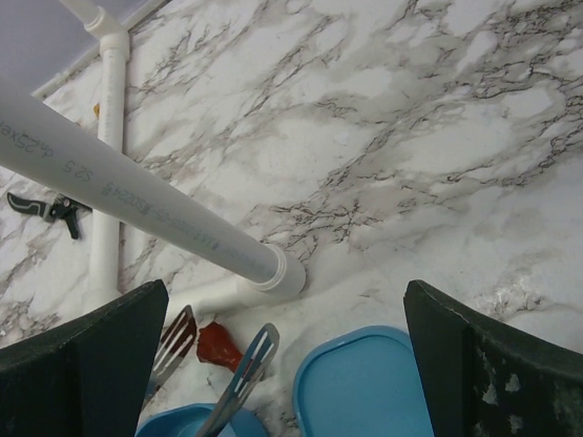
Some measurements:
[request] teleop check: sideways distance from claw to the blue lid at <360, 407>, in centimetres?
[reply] right: 4.7
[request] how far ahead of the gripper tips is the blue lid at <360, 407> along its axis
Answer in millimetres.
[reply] 8
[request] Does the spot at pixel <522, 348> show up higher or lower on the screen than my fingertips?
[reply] lower
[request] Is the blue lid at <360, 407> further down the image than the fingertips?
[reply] yes
